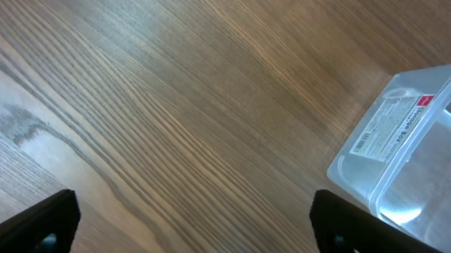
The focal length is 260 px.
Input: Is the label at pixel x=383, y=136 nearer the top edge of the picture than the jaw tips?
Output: Yes.
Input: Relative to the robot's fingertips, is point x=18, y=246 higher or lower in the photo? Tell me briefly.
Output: Point x=18, y=246 is lower in the photo.
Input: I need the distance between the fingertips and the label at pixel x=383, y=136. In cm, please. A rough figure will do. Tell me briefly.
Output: roughly 26 cm
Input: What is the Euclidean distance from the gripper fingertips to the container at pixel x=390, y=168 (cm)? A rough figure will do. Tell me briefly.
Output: Roughly 22 cm.
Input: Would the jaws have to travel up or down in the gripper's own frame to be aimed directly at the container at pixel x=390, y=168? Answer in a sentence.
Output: Shift down.
